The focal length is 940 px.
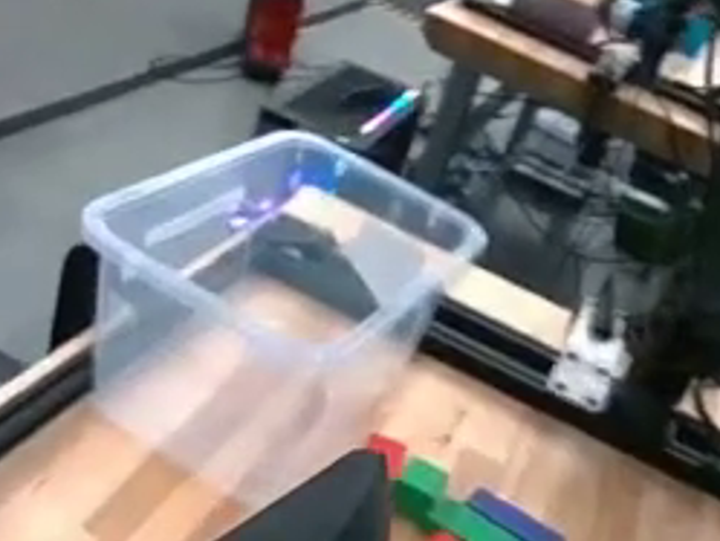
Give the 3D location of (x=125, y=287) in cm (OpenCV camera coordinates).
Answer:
(-13.8, 1.1, 58.8)

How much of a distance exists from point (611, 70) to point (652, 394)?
110.8 centimetres

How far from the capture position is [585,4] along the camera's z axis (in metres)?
1.829

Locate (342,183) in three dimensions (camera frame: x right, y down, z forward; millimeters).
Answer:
(-11, -69, 769)

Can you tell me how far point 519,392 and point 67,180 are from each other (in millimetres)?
2012

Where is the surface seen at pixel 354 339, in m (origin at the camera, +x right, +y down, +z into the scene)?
(-0.002, 0.040, 0.548)

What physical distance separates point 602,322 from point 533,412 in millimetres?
148

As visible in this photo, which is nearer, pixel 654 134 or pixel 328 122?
pixel 654 134

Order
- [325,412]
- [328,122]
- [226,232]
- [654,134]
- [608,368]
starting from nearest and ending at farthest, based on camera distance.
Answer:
[325,412] → [226,232] → [608,368] → [654,134] → [328,122]

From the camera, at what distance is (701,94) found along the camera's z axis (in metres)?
1.748

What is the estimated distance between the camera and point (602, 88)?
5.618ft

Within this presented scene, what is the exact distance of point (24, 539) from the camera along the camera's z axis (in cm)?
56.0

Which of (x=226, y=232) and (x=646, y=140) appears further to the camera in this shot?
(x=646, y=140)

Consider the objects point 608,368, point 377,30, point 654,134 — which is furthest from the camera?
point 377,30

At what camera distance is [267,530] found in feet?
0.271

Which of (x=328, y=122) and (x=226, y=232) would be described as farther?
(x=328, y=122)

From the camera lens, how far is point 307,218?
0.805 m

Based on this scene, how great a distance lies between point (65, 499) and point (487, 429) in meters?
0.325

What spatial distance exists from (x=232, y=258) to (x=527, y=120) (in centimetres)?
230.0

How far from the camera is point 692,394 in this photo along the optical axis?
825mm

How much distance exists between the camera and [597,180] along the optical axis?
2824mm

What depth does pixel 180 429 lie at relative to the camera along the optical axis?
0.627 metres

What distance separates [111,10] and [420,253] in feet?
10.421
